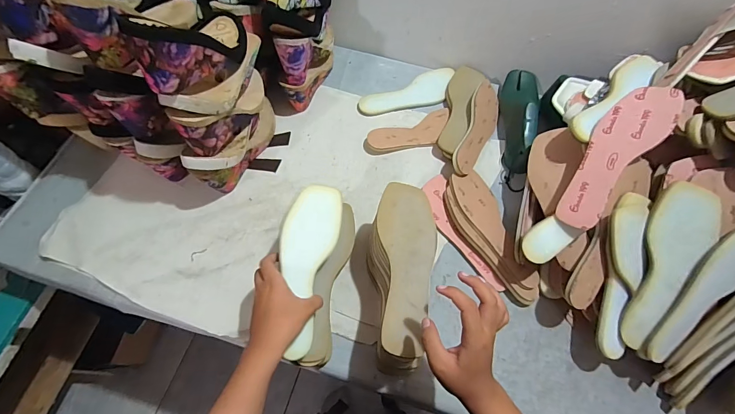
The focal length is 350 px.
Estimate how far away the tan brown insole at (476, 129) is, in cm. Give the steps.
Edges: (489, 82), (458, 175)
Physical size ≈ 20.1 cm
Apparent size = sqrt((489 - 458)^2 + (175 - 82)^2) = 98 px
Distance = focal length * physical size / apparent size = 350 * 20.1 / 98 = 71.8 cm
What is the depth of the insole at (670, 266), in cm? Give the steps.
Edges: (689, 182), (638, 349)
Physical size ≈ 25.2 cm
Apparent size = sqrt((689 - 638)^2 + (349 - 182)^2) = 175 px
Distance = focal length * physical size / apparent size = 350 * 25.2 / 175 = 50.4 cm
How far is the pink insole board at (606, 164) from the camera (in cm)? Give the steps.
Edges: (670, 87), (559, 220)
Physical size ≈ 25.9 cm
Apparent size = sqrt((670 - 559)^2 + (220 - 87)^2) = 173 px
Distance = focal length * physical size / apparent size = 350 * 25.9 / 173 = 52.4 cm
